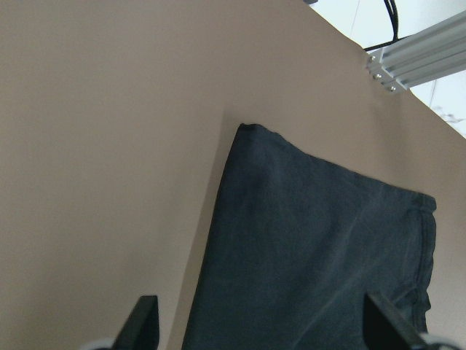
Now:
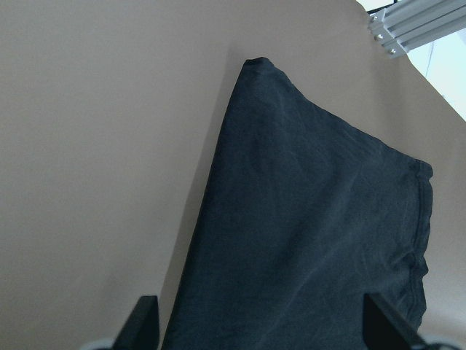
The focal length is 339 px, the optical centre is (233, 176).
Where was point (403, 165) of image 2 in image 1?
[405, 202]
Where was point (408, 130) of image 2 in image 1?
[411, 164]
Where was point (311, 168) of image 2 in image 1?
[308, 223]
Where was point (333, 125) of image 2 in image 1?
[330, 174]
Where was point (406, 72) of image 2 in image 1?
[409, 104]
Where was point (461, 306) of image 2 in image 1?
out of view
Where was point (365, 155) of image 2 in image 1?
[365, 199]
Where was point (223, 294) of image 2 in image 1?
out of view
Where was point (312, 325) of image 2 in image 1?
out of view
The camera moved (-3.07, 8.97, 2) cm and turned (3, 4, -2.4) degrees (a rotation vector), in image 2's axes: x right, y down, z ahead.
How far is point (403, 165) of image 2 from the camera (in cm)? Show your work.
Same point in image 1: (405, 202)
Lens distortion: small
Without the rotation = (405, 202) rotated by (-3, -4, 2.4) degrees = (376, 225)
Parallax in y = 225 - 165 = 60 px
Pixels from centre = 225 - 176 = 49 px
Depth = (focal length × move down - pixels from centre × move ahead) / parallax = (339 × 8.97 - 49 × 2) / 60 = (3040.83 - 98) / 60 = 2942.83 / 60 = 49.0 cm
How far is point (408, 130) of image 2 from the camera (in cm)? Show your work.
Same point in image 1: (411, 164)
Lens distortion: small
Without the rotation = (411, 164) rotated by (-3, -4, 2.4) degrees = (382, 189)
Parallax in y = 189 - 130 = 59 px
Pixels from centre = 189 - 176 = 13 px
Depth = (focal length × move down - pixels from centre × move ahead) / parallax = (339 × 8.97 - 13 × 2) / 59 = (3040.83 - 26) / 59 = 3014.83 / 59 = 51.1 cm
